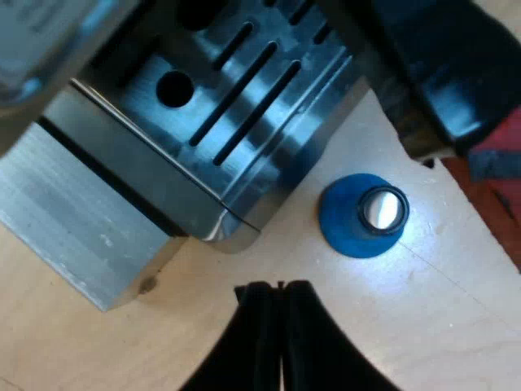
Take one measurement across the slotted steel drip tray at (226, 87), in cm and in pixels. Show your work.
Actual size ≈ 12.1 cm
Opposite edges: (132, 20), (309, 169)
Size in pixels = √((309 - 132)² + (169 - 20)²) = 231 px
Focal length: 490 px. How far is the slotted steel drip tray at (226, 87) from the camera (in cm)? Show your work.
Distance from the camera = focal length × actual size / size in pixels = 490 × 12.1 / 231 = 25.7 cm
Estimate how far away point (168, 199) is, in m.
0.25
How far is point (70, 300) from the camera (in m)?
0.30
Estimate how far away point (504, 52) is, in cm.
10.7
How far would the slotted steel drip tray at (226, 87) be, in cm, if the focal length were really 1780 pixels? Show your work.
Distance from the camera = focal length × actual size / size in pixels = 1780 × 12.1 / 231 = 93.2 cm
